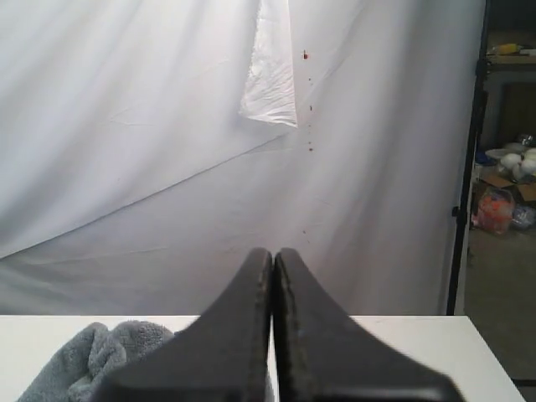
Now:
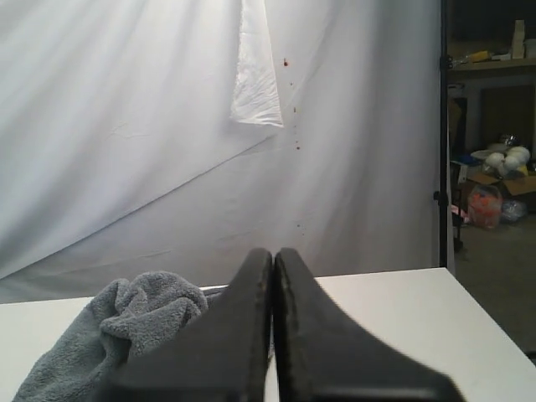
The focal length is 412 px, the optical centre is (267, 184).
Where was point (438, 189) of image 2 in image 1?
[458, 205]
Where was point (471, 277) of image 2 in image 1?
[475, 286]
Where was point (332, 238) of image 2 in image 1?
[338, 247]
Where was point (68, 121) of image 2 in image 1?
[61, 104]
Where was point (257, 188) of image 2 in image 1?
[263, 190]
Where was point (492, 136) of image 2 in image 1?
[510, 134]
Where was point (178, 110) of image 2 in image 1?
[183, 99]
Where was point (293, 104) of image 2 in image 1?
[310, 101]
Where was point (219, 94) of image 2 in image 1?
[228, 85]
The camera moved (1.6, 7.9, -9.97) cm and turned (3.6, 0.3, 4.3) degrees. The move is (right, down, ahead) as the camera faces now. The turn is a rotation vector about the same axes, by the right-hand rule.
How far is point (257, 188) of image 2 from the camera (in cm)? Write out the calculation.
Match in image 1: (263, 190)
Lens distortion: small
Without the rotation = (263, 190) rotated by (-3.6, -0.3, -4.3) degrees = (262, 216)
Disparity in y = 216 - 188 = 28 px
Pixels from centre = 216 - 184 = 32 px
Depth = (focal length * move down - pixels from centre * move ahead) / disparity = (412 * 7.9 - 32 * (-9.97)) / 28 = (3254.8 - (-319.04)) / 28 = 3573.84 / 28 = 127.6 cm
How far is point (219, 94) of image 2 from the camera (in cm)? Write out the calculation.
Match in image 1: (228, 85)
Lens distortion: small
Without the rotation = (228, 85) rotated by (-3.6, -0.3, -4.3) degrees = (220, 115)
Disparity in y = 115 - 94 = 21 px
Pixels from centre = 115 - 184 = -69 px
Depth = (focal length * move down - pixels from centre * move ahead) / disparity = (412 * 7.9 - (-69) * (-9.97)) / 21 = (3254.8 - 687.93) / 21 = 2566.87 / 21 = 122.2 cm
